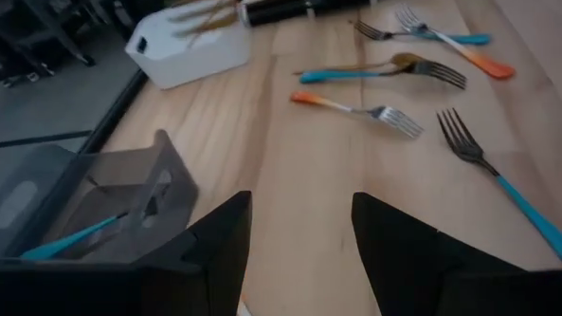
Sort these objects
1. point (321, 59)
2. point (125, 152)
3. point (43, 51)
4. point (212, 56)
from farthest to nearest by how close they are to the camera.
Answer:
1. point (43, 51)
2. point (212, 56)
3. point (321, 59)
4. point (125, 152)

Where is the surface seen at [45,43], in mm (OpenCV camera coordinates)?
(-2435, -1184, 3110)

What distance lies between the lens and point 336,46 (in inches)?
17.98

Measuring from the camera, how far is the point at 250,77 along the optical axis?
47.3cm

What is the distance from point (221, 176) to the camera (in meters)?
0.355

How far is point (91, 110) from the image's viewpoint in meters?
2.429

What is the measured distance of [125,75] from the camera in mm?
2665

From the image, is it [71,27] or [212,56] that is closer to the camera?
[212,56]

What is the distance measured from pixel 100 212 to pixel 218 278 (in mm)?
372

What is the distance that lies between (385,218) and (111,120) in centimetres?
51.8

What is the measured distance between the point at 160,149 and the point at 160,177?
27 mm

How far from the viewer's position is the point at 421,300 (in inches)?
2.63

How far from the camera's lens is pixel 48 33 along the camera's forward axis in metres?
2.926

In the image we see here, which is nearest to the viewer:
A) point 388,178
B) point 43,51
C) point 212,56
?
point 388,178

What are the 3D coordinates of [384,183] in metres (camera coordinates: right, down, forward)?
(0.096, 0.024, 0.286)

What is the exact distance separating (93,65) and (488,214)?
3.592 m

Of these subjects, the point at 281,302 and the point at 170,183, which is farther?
the point at 170,183

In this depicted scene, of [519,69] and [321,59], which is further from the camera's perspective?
[321,59]

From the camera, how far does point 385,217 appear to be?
0.274 ft

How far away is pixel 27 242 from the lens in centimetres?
34.7

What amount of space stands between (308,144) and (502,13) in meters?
0.314

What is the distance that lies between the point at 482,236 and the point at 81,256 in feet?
1.278

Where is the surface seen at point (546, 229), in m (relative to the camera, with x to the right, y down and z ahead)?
(0.191, 0.051, 0.220)
